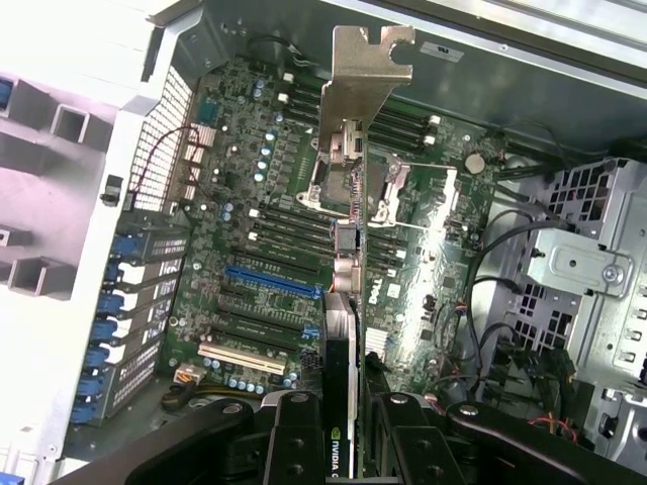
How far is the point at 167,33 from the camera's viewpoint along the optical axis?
0.257 metres

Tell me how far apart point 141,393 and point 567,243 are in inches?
15.40

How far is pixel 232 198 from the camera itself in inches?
15.48

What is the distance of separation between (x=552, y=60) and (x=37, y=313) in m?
0.510

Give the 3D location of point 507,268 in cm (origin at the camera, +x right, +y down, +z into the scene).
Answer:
(19.8, 2.3, 42.4)

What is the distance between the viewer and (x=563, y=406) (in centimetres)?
32.8

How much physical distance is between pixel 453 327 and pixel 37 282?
1.345 ft

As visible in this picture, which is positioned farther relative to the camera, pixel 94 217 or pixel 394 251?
pixel 394 251

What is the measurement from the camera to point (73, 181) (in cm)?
40.4

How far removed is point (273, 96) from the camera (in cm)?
39.1

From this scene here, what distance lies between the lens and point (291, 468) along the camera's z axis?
0.075m

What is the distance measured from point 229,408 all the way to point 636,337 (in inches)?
14.58

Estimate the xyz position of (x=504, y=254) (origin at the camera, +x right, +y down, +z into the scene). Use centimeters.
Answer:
(19.4, 0.7, 42.2)

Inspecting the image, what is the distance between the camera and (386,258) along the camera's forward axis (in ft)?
1.314

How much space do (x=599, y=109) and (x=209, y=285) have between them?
36.7 cm

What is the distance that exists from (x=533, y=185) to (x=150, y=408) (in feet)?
1.424

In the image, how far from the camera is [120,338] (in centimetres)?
29.1

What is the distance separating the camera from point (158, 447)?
83 mm

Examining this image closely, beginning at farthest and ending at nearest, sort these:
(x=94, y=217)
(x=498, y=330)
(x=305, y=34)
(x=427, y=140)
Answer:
(x=498, y=330) → (x=427, y=140) → (x=305, y=34) → (x=94, y=217)

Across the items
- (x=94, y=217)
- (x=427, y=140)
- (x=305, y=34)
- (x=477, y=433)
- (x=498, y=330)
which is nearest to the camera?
(x=477, y=433)

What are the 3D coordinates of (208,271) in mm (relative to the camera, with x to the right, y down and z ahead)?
(-114, 24, 397)

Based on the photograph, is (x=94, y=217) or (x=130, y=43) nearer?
(x=94, y=217)

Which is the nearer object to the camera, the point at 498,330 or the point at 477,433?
the point at 477,433
